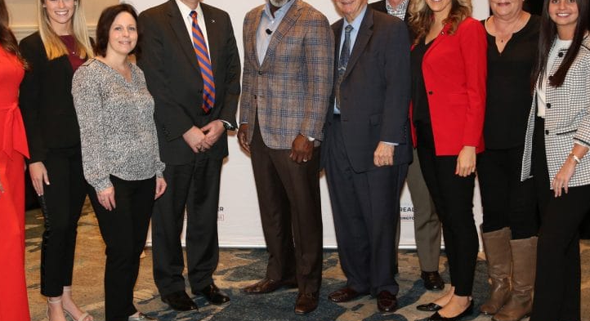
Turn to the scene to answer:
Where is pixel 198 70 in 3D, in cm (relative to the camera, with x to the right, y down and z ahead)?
(-50, -47, 382)

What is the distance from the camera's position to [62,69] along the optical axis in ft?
10.8

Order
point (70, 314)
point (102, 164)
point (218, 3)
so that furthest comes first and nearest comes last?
point (218, 3) → point (70, 314) → point (102, 164)

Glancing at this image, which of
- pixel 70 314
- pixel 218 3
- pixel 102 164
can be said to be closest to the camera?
pixel 102 164

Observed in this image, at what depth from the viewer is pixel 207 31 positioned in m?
3.90

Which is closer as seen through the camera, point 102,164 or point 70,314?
point 102,164

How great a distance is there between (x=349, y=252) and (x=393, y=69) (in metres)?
1.07

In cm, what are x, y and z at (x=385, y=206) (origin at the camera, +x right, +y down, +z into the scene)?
(47, 24, 387)

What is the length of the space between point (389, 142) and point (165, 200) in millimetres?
1203

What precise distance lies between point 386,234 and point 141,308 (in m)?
1.36

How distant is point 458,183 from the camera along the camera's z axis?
142 inches

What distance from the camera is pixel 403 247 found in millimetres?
5083

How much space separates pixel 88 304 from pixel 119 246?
0.87m

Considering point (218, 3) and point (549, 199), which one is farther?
point (218, 3)

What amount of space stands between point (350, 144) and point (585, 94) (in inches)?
46.2

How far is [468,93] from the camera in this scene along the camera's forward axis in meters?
3.47

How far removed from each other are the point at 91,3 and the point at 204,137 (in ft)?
14.2

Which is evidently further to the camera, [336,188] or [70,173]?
[336,188]

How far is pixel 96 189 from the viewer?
3175 mm

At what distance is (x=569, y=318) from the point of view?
349 cm

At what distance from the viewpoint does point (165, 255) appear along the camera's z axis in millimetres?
3957

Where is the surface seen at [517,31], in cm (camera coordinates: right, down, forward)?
(107, -62, 356)

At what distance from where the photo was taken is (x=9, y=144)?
322 centimetres
